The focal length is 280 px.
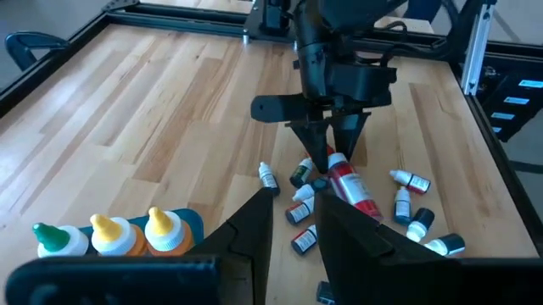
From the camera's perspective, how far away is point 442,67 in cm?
54.8

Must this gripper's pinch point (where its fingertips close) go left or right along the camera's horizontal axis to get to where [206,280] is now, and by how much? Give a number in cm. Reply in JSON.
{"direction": "left", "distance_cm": 1.9}

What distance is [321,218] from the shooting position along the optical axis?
94 mm

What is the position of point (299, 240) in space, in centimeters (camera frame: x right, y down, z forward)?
(2.7, 8.9, 28.6)

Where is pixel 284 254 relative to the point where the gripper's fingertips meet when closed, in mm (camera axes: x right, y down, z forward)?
(2, 88, 185)

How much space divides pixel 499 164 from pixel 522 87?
0.577 metres

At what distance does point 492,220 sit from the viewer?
0.328 meters

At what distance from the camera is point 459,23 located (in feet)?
1.681

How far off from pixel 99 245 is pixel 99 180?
17.8cm

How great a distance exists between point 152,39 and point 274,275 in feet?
1.744

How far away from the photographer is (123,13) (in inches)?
23.31

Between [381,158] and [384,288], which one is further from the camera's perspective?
[381,158]

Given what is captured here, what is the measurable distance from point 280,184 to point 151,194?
0.523ft

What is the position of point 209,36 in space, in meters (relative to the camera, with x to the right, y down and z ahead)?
(-0.138, -0.254, 0.586)

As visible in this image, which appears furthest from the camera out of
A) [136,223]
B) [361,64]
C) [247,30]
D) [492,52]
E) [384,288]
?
[492,52]

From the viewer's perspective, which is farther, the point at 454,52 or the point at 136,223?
the point at 454,52

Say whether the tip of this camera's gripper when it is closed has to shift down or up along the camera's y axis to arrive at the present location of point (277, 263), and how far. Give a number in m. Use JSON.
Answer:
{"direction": "down", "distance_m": 0.096}

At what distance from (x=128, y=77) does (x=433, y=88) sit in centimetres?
55.0

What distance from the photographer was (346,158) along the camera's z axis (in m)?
0.359

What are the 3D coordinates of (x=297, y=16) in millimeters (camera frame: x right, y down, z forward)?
(28, -161, 317)

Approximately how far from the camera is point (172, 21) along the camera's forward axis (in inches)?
23.04

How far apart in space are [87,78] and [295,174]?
408mm

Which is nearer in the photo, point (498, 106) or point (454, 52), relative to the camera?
point (454, 52)

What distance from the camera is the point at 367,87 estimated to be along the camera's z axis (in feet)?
0.936

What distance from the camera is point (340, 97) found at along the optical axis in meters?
0.319

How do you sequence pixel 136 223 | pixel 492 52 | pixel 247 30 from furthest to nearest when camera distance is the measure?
pixel 492 52, pixel 247 30, pixel 136 223

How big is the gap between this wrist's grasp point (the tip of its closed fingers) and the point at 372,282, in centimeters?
5.1
